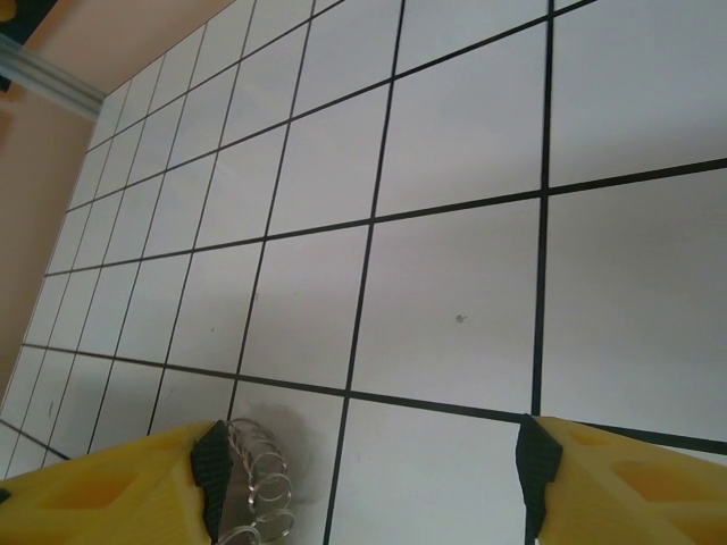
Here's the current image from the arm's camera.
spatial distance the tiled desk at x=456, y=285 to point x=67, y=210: 67.7cm
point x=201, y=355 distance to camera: 33.8cm
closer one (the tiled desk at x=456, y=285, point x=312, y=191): The tiled desk at x=456, y=285
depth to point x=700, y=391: 14.9cm
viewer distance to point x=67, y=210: 67.2cm
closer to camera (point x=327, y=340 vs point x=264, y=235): Point x=327, y=340
